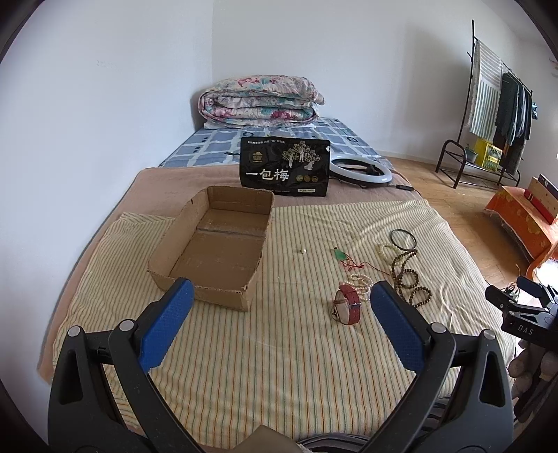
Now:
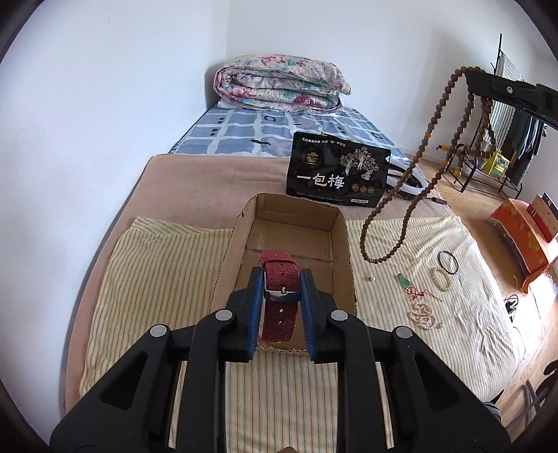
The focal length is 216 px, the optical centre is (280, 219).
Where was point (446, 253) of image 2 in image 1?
[401, 231]
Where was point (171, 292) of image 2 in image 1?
[137, 259]
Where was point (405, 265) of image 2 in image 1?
[345, 241]
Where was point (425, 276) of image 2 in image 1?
[368, 251]
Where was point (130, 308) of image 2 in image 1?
[107, 271]
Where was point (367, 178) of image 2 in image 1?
[310, 168]
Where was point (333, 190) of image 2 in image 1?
[280, 183]
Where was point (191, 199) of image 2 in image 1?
[165, 199]
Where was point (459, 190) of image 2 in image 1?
[452, 186]
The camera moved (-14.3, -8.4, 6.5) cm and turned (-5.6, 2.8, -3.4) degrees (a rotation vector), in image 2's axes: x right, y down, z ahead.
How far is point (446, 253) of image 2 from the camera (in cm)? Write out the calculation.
In image 1: (401, 231)
Lens distortion: too large to triangulate
Estimated depth ≈ 41.3 cm
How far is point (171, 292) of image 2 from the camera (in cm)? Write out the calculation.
In image 1: (137, 259)
Lens distortion: too large to triangulate
Estimated depth ≈ 28.7 cm
